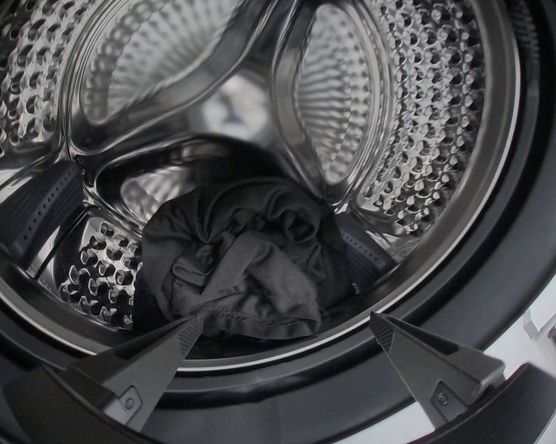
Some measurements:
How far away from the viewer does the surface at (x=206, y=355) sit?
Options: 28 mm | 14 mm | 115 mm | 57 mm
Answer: 115 mm
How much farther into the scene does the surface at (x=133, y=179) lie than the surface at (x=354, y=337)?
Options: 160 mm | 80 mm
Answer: 80 mm
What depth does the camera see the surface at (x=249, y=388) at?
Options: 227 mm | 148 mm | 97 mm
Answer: 97 mm
